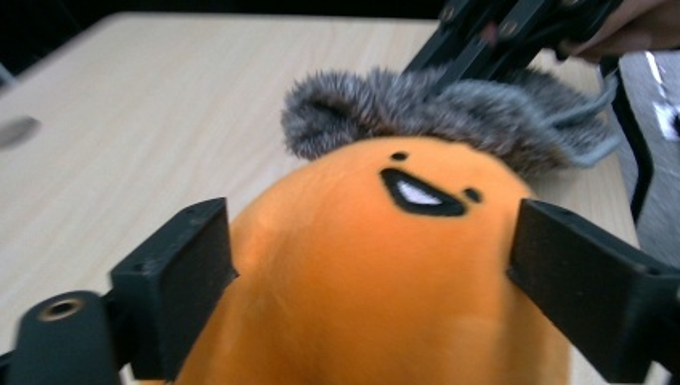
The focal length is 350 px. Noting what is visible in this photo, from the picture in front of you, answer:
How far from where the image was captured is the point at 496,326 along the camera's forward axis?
8.7 cm

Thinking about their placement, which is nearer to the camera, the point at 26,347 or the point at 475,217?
the point at 26,347

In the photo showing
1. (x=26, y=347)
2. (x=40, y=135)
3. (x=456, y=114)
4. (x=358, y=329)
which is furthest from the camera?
(x=40, y=135)

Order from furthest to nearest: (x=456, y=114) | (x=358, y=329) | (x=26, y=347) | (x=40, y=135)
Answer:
(x=40, y=135)
(x=456, y=114)
(x=358, y=329)
(x=26, y=347)

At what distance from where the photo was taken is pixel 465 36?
0.521ft

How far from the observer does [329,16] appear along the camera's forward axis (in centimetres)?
43.7

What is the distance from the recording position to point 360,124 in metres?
0.143

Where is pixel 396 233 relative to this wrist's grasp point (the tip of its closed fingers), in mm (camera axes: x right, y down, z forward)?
(5, 4, -19)

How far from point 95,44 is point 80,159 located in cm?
23.7

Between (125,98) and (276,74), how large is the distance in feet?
0.511

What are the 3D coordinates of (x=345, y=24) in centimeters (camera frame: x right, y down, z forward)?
(0.8, -19.1, 39.5)

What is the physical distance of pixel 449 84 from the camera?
0.140m

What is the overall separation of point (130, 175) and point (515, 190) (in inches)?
10.92

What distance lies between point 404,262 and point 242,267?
46 millimetres

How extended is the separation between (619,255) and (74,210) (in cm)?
31.6

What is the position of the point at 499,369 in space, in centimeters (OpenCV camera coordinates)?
(3.9, 4.3, 8.4)

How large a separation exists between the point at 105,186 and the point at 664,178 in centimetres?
128.8

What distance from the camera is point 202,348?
0.093 meters

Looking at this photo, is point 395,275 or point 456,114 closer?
point 395,275

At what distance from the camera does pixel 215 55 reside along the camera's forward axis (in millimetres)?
384

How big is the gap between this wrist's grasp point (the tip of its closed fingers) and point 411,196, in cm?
1.8

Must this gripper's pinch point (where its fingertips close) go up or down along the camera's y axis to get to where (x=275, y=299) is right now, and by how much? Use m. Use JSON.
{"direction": "down", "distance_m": 0.023}

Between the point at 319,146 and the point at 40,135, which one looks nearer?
the point at 319,146

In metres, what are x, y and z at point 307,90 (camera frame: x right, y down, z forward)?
(-0.013, -0.041, 0.141)

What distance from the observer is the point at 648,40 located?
0.576 ft

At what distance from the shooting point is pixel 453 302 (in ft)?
0.288

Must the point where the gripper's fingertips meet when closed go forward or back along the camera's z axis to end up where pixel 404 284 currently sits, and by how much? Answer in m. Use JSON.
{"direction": "back", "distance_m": 0.024}
